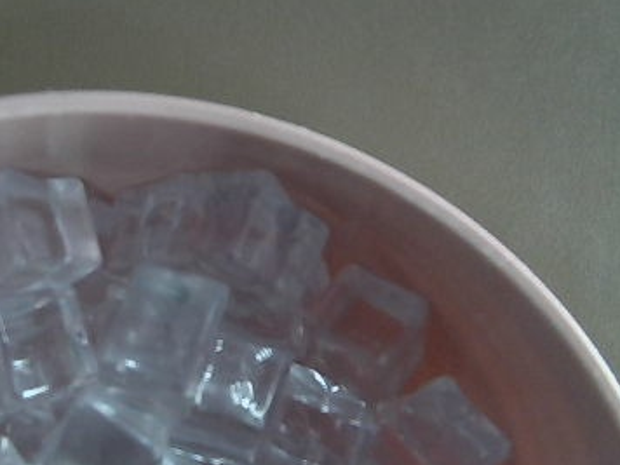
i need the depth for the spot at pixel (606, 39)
approx. 234 millimetres

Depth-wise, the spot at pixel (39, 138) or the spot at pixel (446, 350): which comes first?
the spot at pixel (39, 138)

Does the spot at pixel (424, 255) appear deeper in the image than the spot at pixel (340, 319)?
no

